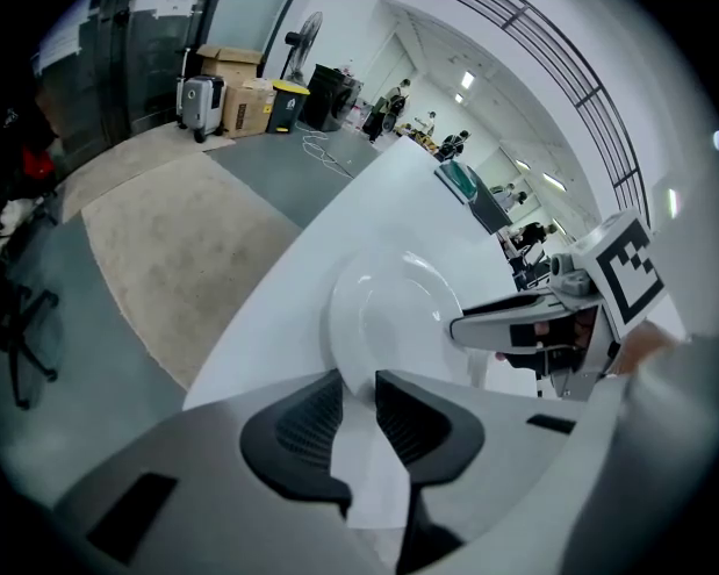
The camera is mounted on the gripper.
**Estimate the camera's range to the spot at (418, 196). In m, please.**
0.323

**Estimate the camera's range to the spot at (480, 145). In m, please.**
4.277

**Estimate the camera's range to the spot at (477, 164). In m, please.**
4.761

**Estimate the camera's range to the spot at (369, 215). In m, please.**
0.202

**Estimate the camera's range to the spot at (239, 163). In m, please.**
1.043

